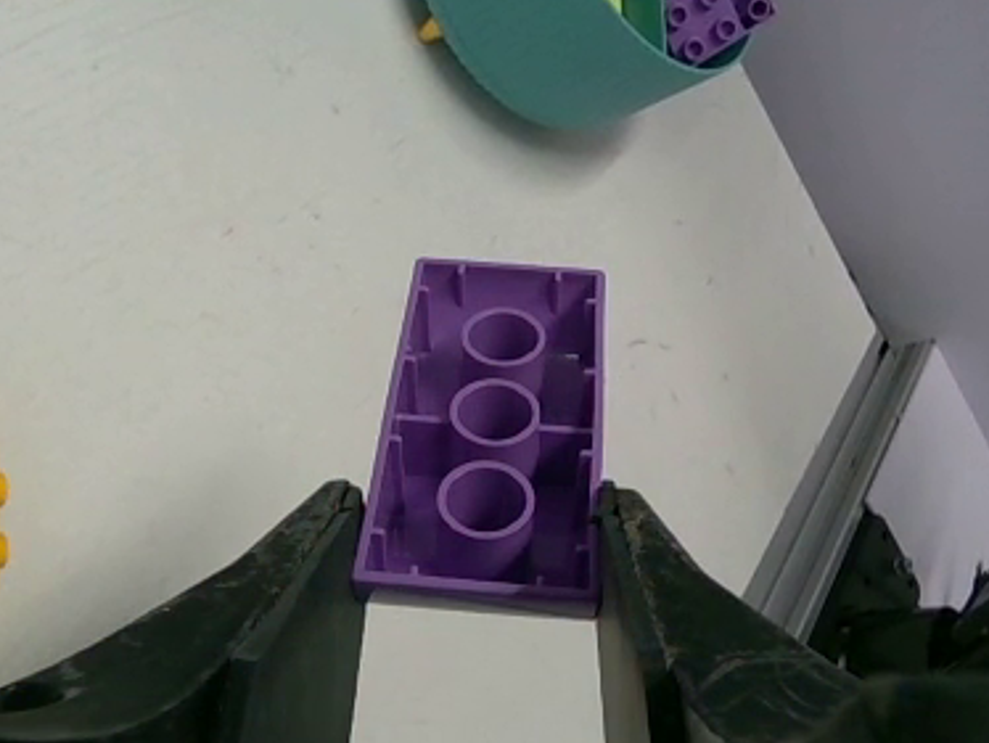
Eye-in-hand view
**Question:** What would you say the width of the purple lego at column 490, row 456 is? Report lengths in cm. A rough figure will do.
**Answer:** Around 3 centimeters, I'd say.

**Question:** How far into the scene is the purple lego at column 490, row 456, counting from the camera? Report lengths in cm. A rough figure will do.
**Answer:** Around 15 centimeters.

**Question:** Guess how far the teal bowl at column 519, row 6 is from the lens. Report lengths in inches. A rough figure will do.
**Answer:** About 16 inches.

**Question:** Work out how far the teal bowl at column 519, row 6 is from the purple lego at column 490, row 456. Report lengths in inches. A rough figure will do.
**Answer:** Roughly 12 inches in a straight line.

